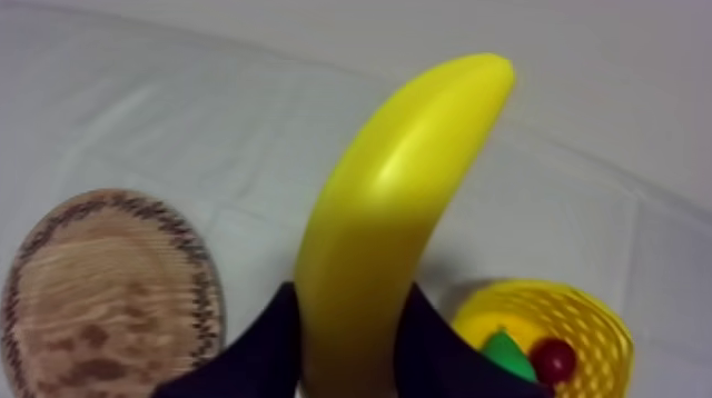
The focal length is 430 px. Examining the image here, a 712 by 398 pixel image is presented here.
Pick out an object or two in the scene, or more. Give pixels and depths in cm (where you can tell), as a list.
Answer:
- yellow banana (402, 200)
- yellow basket (580, 312): 33.8 cm
- round wooden board (101, 290): 40.5 cm

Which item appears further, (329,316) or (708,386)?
(708,386)

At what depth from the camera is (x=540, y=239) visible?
43.8cm

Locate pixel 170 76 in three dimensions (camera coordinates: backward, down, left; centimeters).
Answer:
(-50.3, -15.7, 23.8)

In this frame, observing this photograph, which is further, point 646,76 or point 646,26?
point 646,76

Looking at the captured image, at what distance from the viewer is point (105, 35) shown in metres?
0.531

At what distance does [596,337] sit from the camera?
33.9 centimetres

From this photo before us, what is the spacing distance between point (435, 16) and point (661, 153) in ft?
1.033

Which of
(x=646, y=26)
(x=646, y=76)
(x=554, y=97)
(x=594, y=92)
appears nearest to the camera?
(x=646, y=26)

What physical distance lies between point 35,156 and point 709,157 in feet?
2.812

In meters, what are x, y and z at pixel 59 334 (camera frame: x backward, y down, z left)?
(-0.386, 0.151, 0.334)

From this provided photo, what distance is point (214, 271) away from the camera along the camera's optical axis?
1.353 feet

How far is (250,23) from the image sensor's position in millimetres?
499

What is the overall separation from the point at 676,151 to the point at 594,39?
186 mm

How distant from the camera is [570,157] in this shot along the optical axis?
47.5cm

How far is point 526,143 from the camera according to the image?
1.571 feet

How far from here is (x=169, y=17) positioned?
524 millimetres

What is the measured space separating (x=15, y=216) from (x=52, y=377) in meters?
0.213
